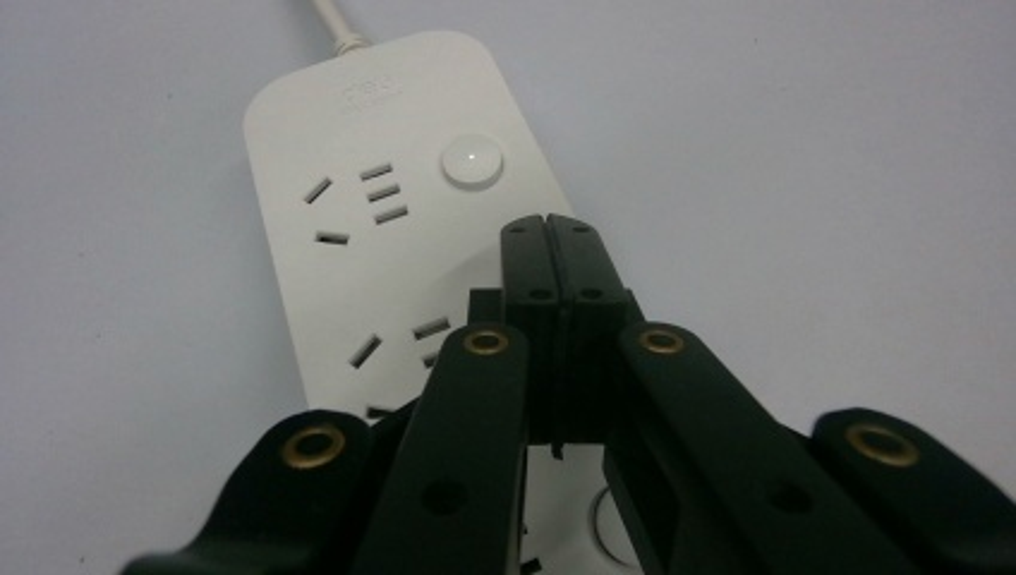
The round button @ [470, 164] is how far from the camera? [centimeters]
12.6
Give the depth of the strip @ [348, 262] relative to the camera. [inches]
4.6
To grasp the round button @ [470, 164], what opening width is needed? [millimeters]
15
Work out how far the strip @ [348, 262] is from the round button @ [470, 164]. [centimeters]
3.7
